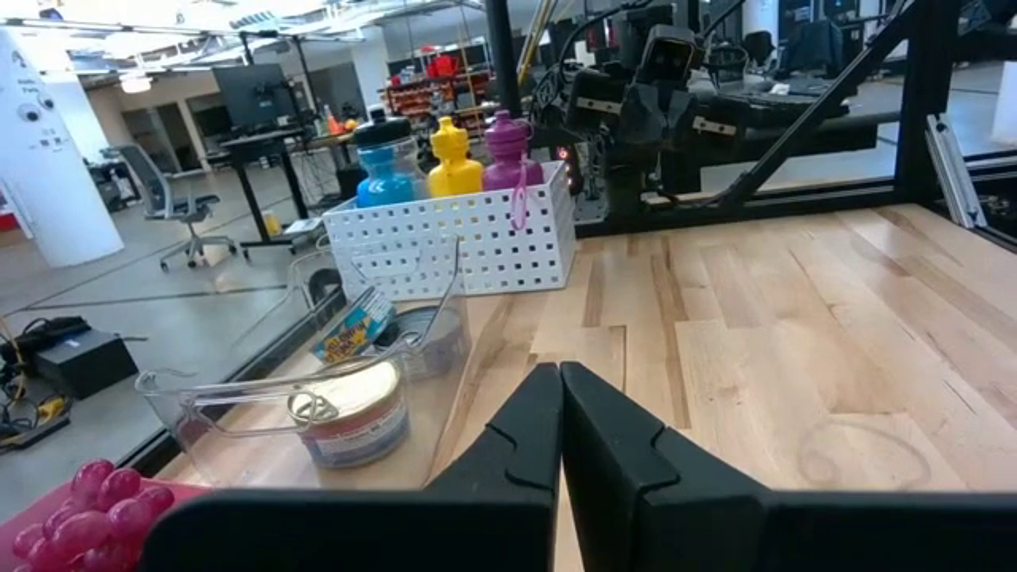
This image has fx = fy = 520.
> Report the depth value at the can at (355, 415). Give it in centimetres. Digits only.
34.9
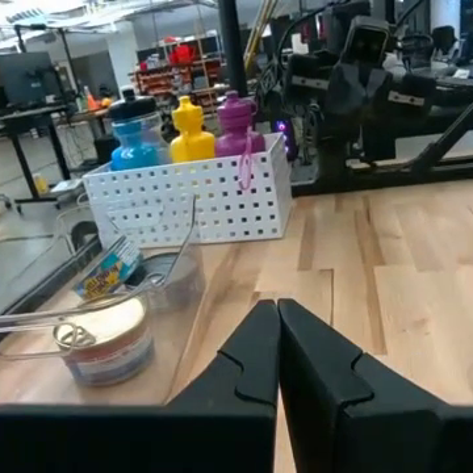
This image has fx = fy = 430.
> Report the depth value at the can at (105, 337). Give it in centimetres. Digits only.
35.4
